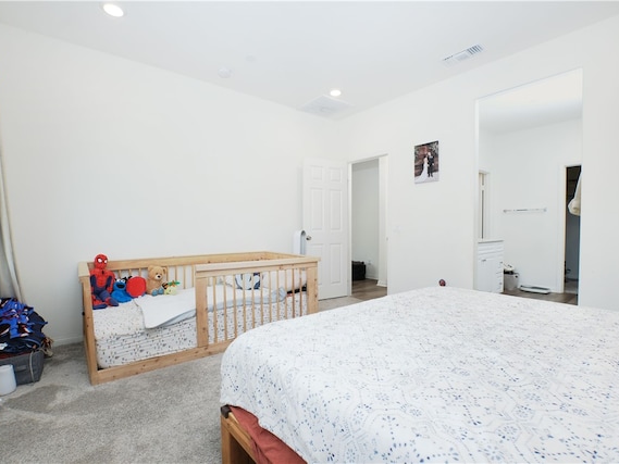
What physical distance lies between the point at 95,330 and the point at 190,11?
2.42 m

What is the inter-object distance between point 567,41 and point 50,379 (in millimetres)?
4790

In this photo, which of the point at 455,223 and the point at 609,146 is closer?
the point at 609,146

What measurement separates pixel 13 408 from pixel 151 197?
199cm

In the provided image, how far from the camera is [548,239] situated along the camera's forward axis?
4853mm

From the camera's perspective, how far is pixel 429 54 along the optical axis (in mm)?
2987

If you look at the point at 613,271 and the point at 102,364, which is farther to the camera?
the point at 613,271

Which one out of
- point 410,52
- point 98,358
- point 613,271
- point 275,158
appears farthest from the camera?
point 275,158

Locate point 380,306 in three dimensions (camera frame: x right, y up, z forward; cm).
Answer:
(38, -40, 167)

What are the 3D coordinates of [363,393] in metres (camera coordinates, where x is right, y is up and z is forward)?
(0.14, -0.42, 0.82)

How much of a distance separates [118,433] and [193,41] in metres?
2.96

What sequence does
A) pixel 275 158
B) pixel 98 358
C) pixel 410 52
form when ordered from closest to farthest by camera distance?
pixel 98 358
pixel 410 52
pixel 275 158

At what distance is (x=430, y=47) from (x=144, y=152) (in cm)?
295

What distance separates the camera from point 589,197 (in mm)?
2586

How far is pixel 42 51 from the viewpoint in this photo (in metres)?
2.66

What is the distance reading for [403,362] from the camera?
100 cm

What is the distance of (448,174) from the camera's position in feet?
11.5

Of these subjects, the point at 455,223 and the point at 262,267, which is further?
the point at 455,223

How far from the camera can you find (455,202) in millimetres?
3450

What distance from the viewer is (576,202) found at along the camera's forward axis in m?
2.80

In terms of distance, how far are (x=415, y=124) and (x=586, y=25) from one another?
1630 millimetres

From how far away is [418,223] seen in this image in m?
3.80

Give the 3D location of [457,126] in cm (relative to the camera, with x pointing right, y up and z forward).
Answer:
(162, 115, 342)
